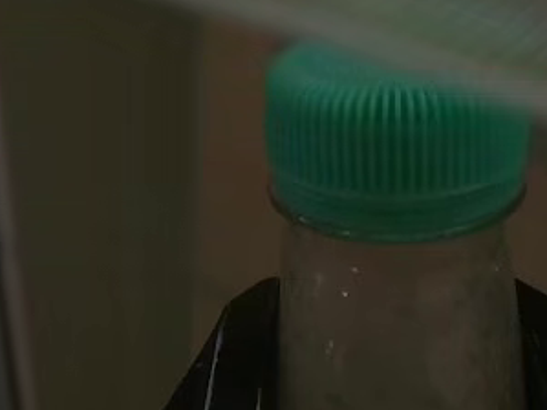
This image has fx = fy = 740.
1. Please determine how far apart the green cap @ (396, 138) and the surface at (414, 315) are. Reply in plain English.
The 3D distance between the green cap @ (396, 138) and the surface at (414, 315) comes to 18 mm.
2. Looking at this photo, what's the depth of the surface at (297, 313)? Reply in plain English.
The range from the camera to the surface at (297, 313) is 80 mm.
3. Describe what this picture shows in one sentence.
A dim close-up shows a clear bottle with a green screw cap, with dark gripper parts on either side of it and a blurry pale edge across the top.
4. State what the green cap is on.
The green cap is on top of a clear bottle.
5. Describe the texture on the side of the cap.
The side of the cap has fine vertical ridges.
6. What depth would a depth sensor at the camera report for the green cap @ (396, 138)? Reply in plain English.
The distance from the camera to the green cap @ (396, 138) is 68 mm.
